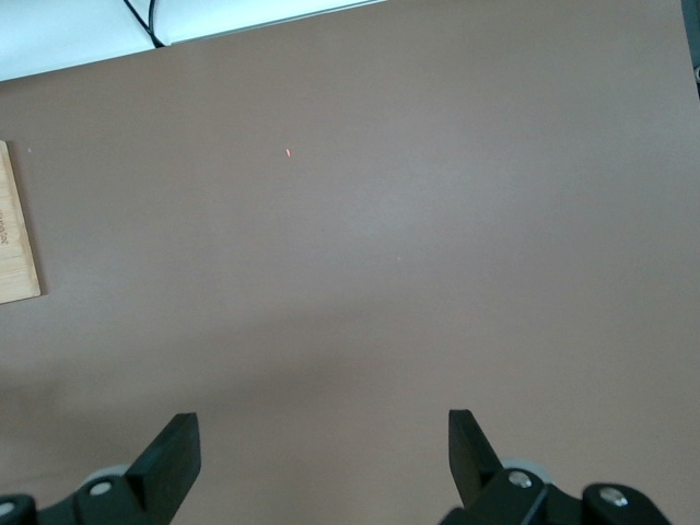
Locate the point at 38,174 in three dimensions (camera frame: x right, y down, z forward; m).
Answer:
(-0.477, -0.137, 0.637)

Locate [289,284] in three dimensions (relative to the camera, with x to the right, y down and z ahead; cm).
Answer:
(-9.6, 3.1, 64.3)

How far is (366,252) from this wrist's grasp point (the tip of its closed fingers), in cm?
48.5

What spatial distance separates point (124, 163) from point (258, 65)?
252mm

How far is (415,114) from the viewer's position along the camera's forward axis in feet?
2.082

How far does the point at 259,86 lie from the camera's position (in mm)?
633

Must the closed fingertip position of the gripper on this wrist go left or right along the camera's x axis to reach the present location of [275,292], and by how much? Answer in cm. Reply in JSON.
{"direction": "left", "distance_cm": 10.7}

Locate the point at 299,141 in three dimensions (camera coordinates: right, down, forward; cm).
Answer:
(-8.1, -18.4, 63.6)

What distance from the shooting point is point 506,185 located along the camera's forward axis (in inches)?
25.13

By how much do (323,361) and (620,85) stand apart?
2.015ft

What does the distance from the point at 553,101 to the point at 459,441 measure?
25.36 inches

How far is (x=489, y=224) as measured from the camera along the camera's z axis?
0.640 meters

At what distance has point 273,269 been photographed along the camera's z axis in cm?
64.3

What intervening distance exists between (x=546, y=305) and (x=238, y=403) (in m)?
0.494

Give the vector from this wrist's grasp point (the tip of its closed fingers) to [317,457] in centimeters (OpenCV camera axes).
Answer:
(-4.3, 24.0, 48.9)

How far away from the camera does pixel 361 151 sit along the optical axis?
636mm

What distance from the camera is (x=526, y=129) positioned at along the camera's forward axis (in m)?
0.635

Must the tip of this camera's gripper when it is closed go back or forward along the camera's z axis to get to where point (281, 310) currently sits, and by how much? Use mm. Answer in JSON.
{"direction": "forward", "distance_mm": 481}

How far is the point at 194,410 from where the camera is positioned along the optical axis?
2.131ft

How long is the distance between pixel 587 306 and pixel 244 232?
0.536 metres

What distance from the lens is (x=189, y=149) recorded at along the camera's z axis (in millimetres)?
636

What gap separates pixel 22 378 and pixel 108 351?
0.464 ft
